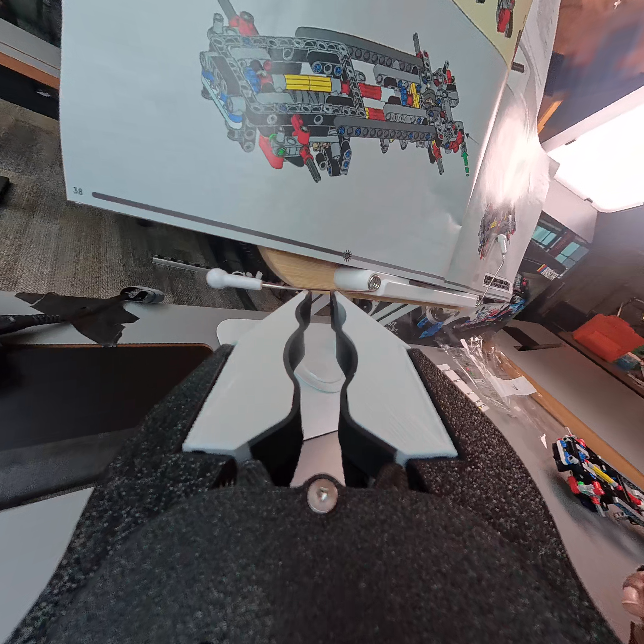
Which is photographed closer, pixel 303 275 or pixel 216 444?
pixel 216 444

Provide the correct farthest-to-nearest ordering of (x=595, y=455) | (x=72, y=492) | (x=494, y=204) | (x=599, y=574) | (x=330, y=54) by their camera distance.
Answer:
(x=595, y=455), (x=599, y=574), (x=494, y=204), (x=72, y=492), (x=330, y=54)

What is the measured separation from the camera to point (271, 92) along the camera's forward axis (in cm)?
11.5

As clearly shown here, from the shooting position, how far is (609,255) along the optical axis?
4.431m

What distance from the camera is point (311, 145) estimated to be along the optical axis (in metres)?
0.128

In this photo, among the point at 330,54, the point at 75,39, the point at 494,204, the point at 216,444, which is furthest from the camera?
the point at 494,204

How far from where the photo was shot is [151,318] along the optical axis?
10.98 inches

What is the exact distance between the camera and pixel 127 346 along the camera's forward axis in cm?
24.1

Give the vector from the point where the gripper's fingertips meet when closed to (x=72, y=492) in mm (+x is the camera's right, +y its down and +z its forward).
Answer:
(-143, 112, 2)

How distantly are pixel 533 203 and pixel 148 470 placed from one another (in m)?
0.480

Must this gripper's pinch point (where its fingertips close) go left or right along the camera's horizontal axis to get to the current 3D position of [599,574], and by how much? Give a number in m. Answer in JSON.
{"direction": "right", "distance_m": 0.312}

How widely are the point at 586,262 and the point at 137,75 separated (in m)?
6.470

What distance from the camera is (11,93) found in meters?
0.890

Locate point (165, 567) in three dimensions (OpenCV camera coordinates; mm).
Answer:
(-25, 39, 43)

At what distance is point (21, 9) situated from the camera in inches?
87.60

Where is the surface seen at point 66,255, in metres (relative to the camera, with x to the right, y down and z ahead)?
(-1.149, -0.299, 1.214)

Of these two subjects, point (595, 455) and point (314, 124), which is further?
point (595, 455)

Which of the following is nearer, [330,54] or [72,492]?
[330,54]

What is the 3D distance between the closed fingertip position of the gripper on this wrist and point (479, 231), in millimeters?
186

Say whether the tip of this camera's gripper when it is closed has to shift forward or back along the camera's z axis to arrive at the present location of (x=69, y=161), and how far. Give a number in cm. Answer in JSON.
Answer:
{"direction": "back", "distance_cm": 4.9}

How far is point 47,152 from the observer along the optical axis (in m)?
1.834

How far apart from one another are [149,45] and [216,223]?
6.3 centimetres

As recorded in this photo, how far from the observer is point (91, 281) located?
3.833 feet

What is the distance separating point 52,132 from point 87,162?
316.0 centimetres

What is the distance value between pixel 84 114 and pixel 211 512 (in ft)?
0.460

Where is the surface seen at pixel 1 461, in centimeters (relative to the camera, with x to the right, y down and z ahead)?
(-17.8, 7.8, 15.0)

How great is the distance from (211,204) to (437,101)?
14.4 cm
